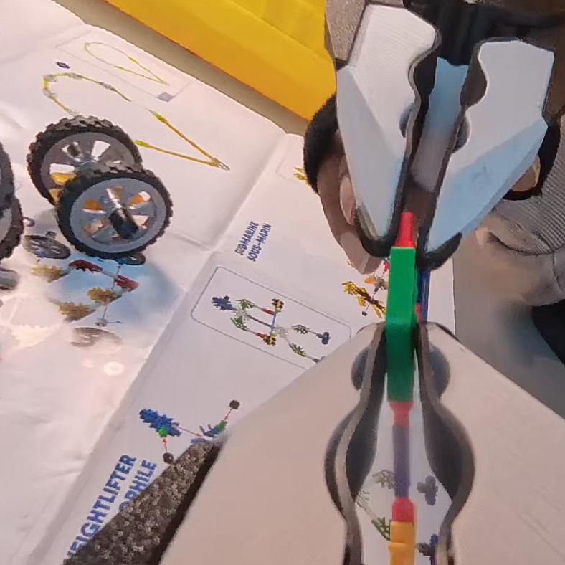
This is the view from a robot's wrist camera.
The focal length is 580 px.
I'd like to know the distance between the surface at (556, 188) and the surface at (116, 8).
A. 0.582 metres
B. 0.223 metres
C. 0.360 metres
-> C
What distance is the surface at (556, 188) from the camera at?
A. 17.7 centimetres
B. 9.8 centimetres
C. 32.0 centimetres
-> C
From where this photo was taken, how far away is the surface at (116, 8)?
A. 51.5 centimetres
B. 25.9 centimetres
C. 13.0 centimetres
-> A
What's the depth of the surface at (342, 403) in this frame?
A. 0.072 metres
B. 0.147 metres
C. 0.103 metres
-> C
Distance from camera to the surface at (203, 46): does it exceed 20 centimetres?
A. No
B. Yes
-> B
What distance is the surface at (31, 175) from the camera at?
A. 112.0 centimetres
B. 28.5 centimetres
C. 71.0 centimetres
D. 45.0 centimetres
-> B
